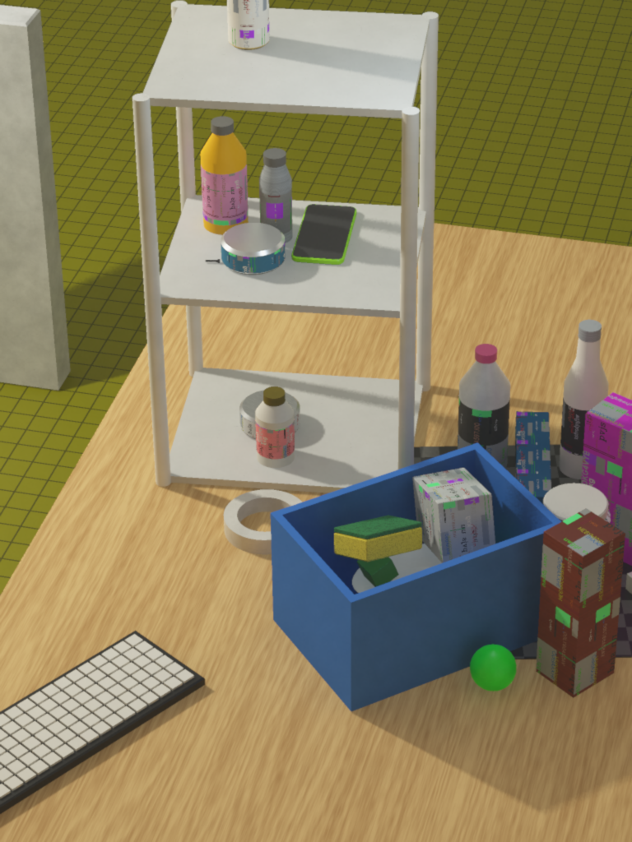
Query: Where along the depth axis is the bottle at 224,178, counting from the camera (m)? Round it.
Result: Close to 3.2 m.
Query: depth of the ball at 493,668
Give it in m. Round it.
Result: The depth is 2.9 m.
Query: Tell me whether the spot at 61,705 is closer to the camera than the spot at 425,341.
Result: Yep
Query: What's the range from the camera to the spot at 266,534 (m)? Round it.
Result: About 3.1 m.
